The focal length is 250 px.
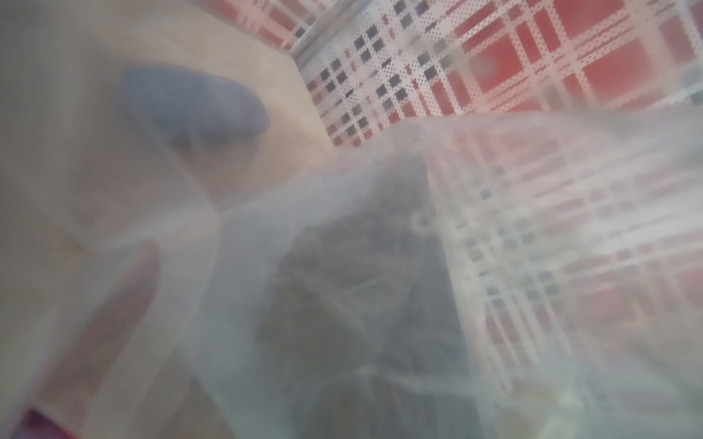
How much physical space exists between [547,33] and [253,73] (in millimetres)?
499

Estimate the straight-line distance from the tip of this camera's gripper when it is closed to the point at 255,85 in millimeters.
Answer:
407

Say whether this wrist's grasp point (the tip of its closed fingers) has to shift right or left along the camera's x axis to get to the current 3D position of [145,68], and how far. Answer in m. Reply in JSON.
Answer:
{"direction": "left", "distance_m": 0.192}

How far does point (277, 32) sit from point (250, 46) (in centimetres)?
13.2

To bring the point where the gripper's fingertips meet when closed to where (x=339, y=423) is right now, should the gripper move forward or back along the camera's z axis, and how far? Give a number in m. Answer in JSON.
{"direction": "back", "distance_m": 0.029}

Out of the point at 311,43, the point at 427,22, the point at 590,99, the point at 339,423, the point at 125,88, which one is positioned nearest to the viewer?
the point at 339,423

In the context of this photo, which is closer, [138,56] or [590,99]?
[138,56]

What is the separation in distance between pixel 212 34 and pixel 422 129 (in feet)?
1.25

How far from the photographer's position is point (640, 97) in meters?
0.39

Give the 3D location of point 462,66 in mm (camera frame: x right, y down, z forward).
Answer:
(209, -275, 481)

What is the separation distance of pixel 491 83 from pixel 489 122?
2.59 inches

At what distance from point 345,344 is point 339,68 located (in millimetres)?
557

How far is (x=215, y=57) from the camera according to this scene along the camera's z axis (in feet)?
1.09

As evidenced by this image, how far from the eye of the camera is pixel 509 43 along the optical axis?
0.45 metres

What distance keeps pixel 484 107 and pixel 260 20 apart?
17.99 inches

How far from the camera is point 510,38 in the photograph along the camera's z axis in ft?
1.46

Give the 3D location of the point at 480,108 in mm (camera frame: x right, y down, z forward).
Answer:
(245, -199, 484)

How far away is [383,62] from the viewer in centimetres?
53.6

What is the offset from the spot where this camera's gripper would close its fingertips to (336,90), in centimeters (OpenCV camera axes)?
(-4.6, -33.5, 49.8)

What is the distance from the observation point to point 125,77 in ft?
0.72

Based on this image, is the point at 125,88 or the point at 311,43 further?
the point at 311,43

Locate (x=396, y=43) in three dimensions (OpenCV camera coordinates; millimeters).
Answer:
(86, -342, 519)

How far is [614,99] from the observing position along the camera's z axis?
0.41 m

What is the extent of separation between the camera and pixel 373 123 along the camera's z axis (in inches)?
22.63

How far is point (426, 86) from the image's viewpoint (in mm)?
514

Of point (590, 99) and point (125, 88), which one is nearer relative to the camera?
point (125, 88)

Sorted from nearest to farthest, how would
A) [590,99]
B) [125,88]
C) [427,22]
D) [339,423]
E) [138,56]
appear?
[339,423] → [125,88] → [138,56] → [590,99] → [427,22]
